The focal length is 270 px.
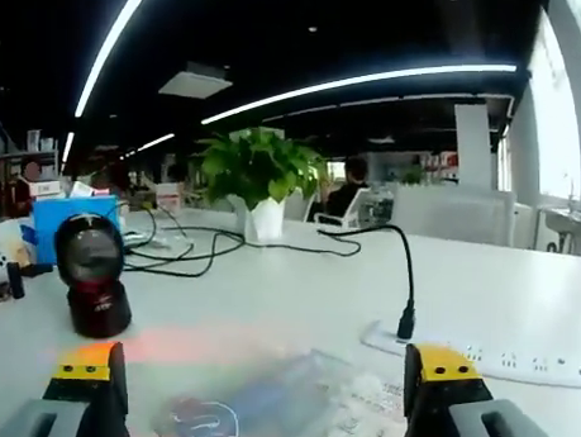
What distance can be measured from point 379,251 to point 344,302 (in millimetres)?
290

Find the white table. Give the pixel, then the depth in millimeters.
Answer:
(271,314), 324 millimeters

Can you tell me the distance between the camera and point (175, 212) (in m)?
1.20

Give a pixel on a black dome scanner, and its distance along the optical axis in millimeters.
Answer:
(95, 274), 231 millimeters

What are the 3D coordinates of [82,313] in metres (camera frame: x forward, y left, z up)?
(0.216, 0.227, -0.105)

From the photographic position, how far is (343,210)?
2.61m

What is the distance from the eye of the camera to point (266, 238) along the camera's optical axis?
29.55 inches

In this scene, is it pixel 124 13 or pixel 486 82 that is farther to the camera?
pixel 486 82

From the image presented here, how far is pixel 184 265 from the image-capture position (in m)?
0.51

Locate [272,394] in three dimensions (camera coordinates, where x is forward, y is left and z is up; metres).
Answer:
(0.174, 0.012, -0.135)

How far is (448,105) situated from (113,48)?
550.3 centimetres

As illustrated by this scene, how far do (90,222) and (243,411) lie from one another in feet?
0.81

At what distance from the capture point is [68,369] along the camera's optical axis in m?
0.06

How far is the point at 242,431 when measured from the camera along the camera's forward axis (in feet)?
0.44

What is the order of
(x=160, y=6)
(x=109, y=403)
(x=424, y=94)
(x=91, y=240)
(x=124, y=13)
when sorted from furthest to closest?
(x=424, y=94)
(x=160, y=6)
(x=124, y=13)
(x=91, y=240)
(x=109, y=403)

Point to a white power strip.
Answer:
[487, 357]

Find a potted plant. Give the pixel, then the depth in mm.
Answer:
[257,180], 673 mm

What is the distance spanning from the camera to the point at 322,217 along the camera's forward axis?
8.561ft

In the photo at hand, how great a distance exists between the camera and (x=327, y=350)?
0.24 metres

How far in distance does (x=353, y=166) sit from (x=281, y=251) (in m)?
2.27

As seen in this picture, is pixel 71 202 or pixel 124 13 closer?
pixel 71 202
